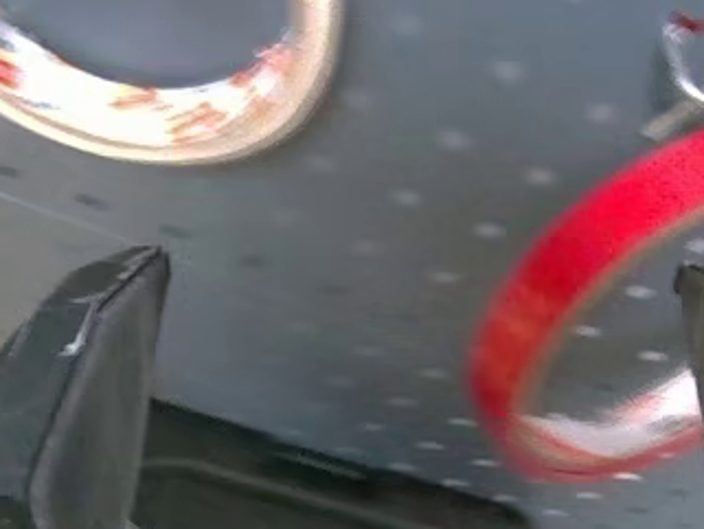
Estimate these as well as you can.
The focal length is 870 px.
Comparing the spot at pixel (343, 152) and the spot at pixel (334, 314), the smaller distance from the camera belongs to the spot at pixel (343, 152).
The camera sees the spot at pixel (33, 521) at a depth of 0.079 m.
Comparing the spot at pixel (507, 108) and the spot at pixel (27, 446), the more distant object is the spot at pixel (507, 108).
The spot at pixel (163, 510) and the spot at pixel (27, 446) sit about 0.251 m from each other.
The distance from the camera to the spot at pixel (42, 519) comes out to 0.080 m.
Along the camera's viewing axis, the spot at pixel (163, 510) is 0.320 m out.
